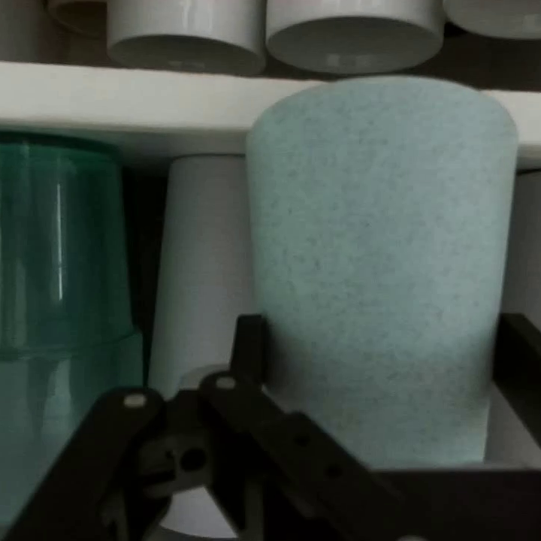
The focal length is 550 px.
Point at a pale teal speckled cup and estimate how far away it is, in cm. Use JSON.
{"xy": [383, 151], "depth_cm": 13.0}
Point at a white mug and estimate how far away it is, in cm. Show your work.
Location: (330, 36)
Opposite edges: (266, 37), (442, 37)
Size in pixels = 442 − 266 = 176 px
True size ≈ 9.6 cm
Distance = focal length × true size ÷ size in pixels = 550 × 9.6 ÷ 176 = 30.0 cm
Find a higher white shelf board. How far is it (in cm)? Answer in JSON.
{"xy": [170, 115], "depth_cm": 18.1}
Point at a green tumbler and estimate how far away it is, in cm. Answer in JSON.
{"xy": [32, 340], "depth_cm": 20.5}
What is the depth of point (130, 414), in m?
0.11
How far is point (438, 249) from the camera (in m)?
0.13
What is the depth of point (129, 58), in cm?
34.7
